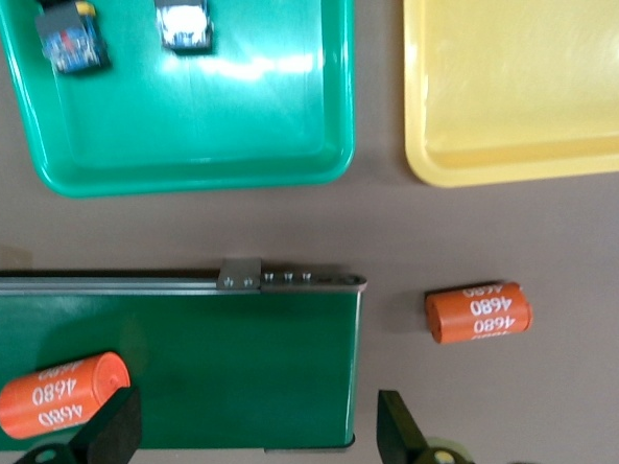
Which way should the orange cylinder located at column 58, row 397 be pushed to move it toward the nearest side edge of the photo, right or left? left
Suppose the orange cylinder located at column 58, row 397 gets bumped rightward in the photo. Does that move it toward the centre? yes
